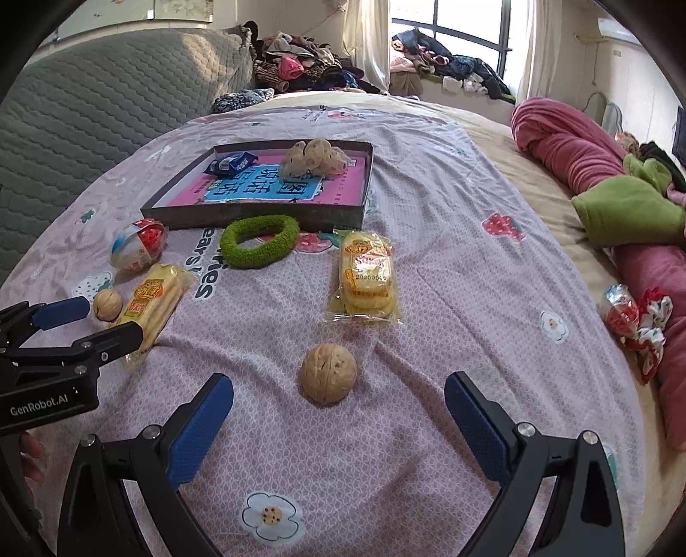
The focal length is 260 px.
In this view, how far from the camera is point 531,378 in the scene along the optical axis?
0.147 m

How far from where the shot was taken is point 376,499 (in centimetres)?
11.0

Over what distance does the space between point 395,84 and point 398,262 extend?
258.0cm

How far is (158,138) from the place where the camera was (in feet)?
1.849

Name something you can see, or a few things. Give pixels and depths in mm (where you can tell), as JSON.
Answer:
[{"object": "grey quilted headboard", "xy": [107, 107]}, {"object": "green fuzzy ring", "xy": [260, 241]}, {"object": "pink printed sheet", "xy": [429, 240], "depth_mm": 251}]

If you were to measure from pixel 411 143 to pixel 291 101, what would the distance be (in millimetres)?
866

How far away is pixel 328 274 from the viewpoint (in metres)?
0.221

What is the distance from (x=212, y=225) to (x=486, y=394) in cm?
31.9

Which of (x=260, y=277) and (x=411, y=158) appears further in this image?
(x=411, y=158)

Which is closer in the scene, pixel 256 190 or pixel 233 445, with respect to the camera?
pixel 233 445

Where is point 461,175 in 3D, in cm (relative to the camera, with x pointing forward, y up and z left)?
(36.8, 20.5, -20.0)

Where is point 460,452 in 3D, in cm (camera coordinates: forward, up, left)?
(12.4, -8.9, -7.0)

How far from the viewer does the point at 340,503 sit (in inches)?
4.28

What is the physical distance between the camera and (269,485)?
0.112 meters

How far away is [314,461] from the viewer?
0.406ft

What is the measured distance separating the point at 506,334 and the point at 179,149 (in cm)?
74.0

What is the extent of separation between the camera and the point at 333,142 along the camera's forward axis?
1.277 feet

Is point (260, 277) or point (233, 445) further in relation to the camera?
point (260, 277)
